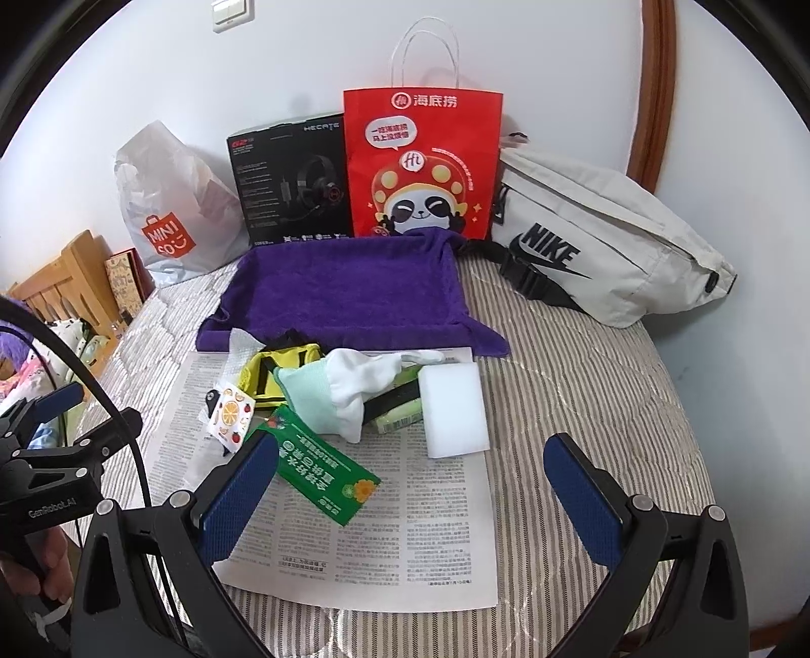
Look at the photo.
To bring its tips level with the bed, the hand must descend 15.4 cm.
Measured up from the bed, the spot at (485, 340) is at 2.1 cm.
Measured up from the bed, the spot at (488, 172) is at 14.8 cm.
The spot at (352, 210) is 7.3 cm above the bed.
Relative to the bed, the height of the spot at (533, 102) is 27.1 cm.
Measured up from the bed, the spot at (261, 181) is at 14.4 cm.
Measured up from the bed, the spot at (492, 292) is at 0.0 cm.
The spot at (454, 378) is 5.4 cm above the bed.
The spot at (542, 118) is 24.2 cm above the bed.
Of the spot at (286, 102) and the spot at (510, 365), the spot at (510, 365) is lower.
